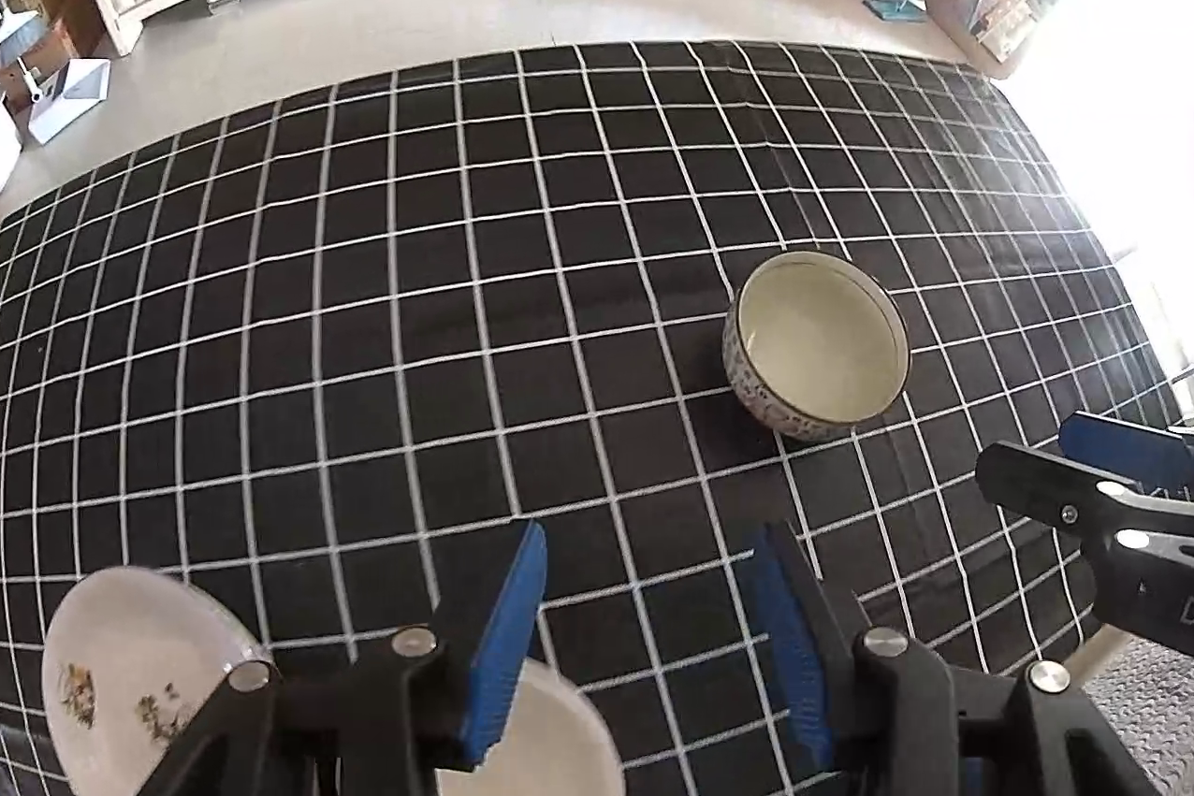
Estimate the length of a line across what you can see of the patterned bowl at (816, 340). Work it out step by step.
True size ≈ 10.1 cm
Edges: (765, 262), (857, 424)
Apparent size = √((857 − 765)² + (424 − 262)²) = 186 px
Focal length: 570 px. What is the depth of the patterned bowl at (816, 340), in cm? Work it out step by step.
Depth = focal length × true size / apparent size = 570 × 10.1 / 186 = 31.0 cm
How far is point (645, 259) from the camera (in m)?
0.36
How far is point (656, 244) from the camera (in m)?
0.37
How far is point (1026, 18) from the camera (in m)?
1.64
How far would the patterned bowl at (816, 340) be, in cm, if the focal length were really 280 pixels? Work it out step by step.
Depth = focal length × true size / apparent size = 280 × 10.1 / 186 = 15.2 cm
